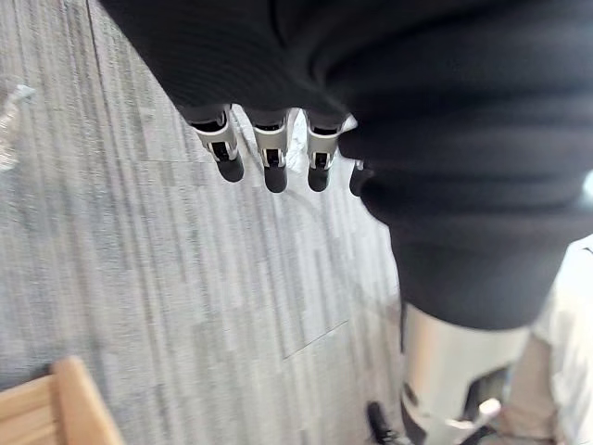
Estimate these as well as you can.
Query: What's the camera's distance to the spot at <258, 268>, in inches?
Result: 28.3 in
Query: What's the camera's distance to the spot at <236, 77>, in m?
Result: 0.069 m
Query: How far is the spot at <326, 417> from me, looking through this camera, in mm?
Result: 840 mm
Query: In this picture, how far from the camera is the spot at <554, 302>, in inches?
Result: 38.7 in
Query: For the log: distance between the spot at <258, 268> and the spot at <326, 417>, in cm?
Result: 51.0 cm
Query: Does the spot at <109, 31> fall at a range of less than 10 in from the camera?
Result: no
